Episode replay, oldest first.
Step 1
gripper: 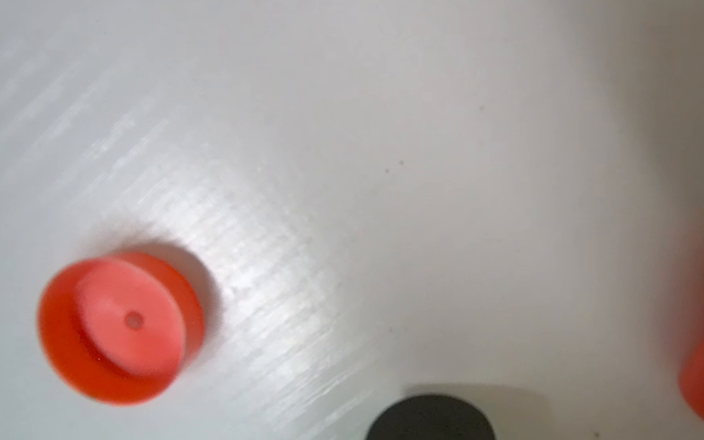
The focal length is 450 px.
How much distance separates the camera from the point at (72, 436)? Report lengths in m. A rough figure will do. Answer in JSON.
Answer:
{"value_m": 0.10}
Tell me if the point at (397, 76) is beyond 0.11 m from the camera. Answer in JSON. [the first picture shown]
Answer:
{"value": false}
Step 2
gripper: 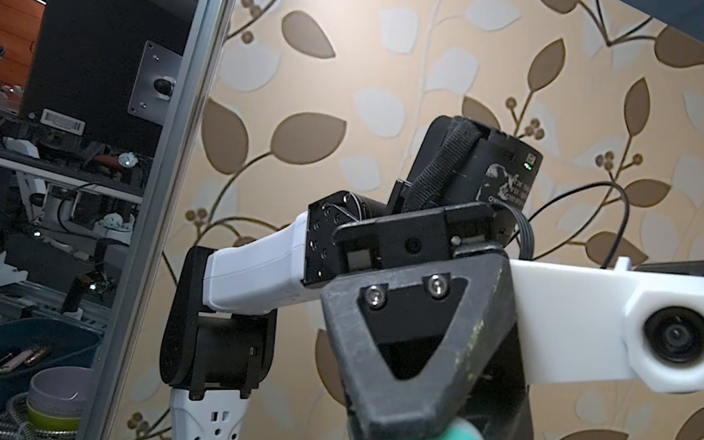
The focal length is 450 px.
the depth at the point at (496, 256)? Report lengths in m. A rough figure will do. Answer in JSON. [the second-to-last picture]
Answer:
{"value_m": 0.08}
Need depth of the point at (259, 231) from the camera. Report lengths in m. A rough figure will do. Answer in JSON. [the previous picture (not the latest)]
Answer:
{"value_m": 0.09}
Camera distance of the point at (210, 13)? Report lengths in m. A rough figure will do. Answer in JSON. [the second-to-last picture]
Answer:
{"value_m": 0.08}
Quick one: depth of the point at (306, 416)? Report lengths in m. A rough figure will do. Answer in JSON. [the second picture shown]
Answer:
{"value_m": 0.77}
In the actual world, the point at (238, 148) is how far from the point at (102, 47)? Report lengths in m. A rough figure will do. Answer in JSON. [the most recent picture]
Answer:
{"value_m": 0.26}
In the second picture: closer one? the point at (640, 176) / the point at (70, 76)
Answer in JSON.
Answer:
{"value": "point at (640, 176)"}
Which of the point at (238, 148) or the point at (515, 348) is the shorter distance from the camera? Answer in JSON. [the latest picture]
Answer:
{"value": "point at (515, 348)"}
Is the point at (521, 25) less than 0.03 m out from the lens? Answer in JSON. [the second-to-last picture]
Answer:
{"value": false}
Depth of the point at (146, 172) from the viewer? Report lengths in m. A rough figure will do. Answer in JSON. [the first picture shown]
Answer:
{"value_m": 0.09}
